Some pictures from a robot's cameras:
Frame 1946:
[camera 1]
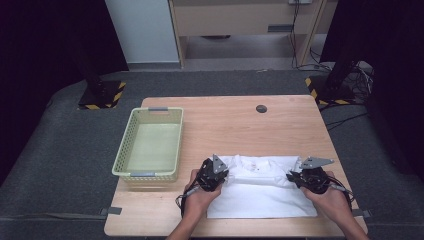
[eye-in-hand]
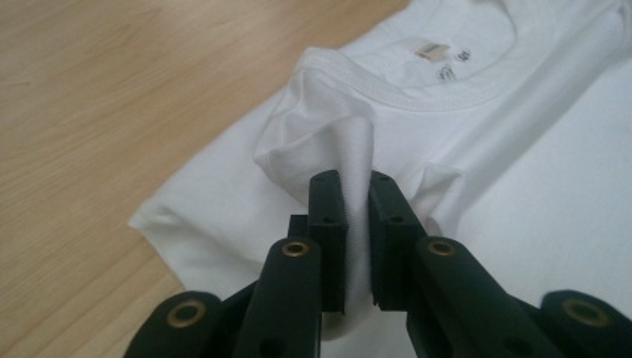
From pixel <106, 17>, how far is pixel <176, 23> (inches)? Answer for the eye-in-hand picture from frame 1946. 2.3 inches
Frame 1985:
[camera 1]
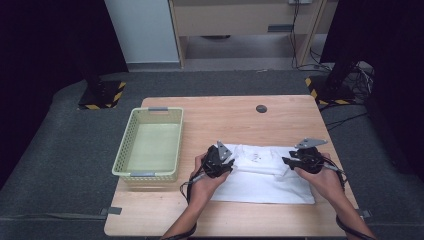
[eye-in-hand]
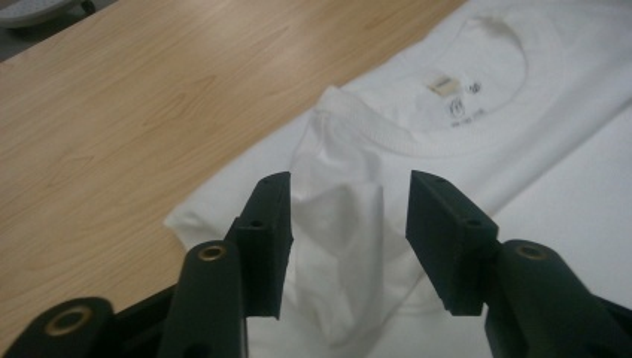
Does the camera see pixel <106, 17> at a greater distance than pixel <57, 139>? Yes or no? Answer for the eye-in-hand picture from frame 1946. yes
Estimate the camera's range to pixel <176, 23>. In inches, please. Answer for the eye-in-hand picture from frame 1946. 8.9 inches
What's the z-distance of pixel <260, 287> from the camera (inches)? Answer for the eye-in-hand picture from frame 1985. 3.0 inches
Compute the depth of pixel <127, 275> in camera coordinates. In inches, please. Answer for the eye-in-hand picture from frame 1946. 5.5 inches
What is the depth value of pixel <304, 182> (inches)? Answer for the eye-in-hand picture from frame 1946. 4.2 inches
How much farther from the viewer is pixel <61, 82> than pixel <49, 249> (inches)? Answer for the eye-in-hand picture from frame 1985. 3.3 inches
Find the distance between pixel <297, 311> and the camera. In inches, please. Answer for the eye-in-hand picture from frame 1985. 5.6 inches
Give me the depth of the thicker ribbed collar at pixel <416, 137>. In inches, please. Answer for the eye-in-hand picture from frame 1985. 7.0 inches
